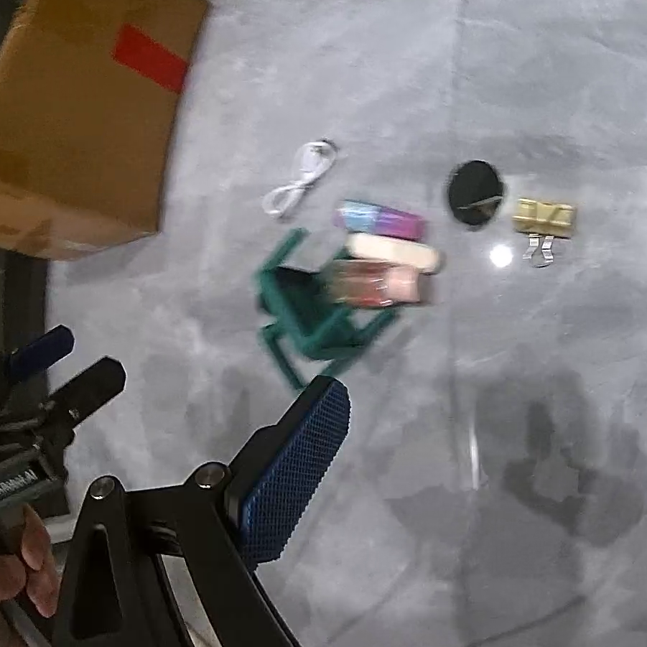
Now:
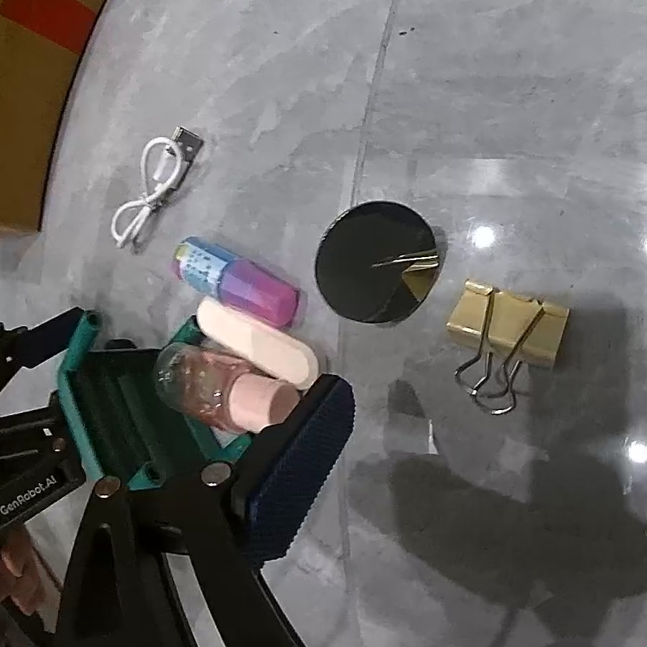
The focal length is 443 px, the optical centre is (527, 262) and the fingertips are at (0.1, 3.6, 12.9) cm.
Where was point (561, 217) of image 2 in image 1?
[565, 164]
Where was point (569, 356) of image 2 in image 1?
[576, 231]
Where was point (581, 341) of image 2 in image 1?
[582, 223]
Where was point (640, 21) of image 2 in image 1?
[597, 58]
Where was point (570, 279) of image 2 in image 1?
[573, 193]
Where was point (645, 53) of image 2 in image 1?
[601, 76]
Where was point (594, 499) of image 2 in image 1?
[603, 312]
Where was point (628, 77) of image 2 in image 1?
[593, 91]
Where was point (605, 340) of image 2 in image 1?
[594, 221]
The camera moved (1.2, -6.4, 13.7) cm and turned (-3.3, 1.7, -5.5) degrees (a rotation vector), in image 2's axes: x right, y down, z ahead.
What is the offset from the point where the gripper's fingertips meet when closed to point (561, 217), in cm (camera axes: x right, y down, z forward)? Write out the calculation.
Same point in image 1: (565, 164)
Lens distortion: small
Corrected for the turn = (565, 164) rotated by (3.3, -1.7, 5.5) degrees = (563, 141)
Parallax in y = 141 - 217 = -76 px
Pixels from centre = 141 - 262 = -121 px
Depth = (focal length · move down - pixels from centre · move ahead) / parallax = (443 · (-6.4) - (-121) · 13.7) / (-76) = (-2835.2 - (-1657.7)) / (-76) = -1177.5 / (-76) = 15.5 cm
Right of the camera = (x - centre x) · depth / focal length = (561 - 527) · 15.5 / 443 = 1.2 cm
Down from the camera = (y - centre y) · depth / focal length = (217 - 262) · 15.5 / 443 = -1.6 cm
From the fingertips = (right, down, depth) - fingertips = (1.2, -1.6, 15.5) - (0.1, 3.6, 12.9) = (1.1, -5.2, 2.6) cm
Between the fingers? no
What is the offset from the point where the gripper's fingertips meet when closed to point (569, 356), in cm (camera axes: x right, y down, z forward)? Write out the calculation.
Same point in image 1: (576, 231)
Lens distortion: small
Corrected for the turn = (576, 231) rotated by (3.3, -1.7, 5.5) degrees = (567, 210)
Parallax in y = 210 - 356 = -146 px
Pixels from centre = 210 - 262 = -52 px
Depth = (focal length · move down - pixels from centre · move ahead) / parallax = (443 · (-6.4) - (-52) · 13.7) / (-146) = (-2835.2 - (-712.4)) / (-146) = -2122.8 / (-146) = 14.5 cm
Right of the camera = (x - centre x) · depth / focal length = (569 - 527) · 14.5 / 443 = 1.4 cm
Down from the camera = (y - centre y) · depth / focal length = (356 - 262) · 14.5 / 443 = 3.1 cm
From the fingertips = (right, down, depth) - fingertips = (1.4, 3.1, 14.5) - (0.1, 3.6, 12.9) = (1.3, -0.5, 1.6) cm
Between the fingers? no
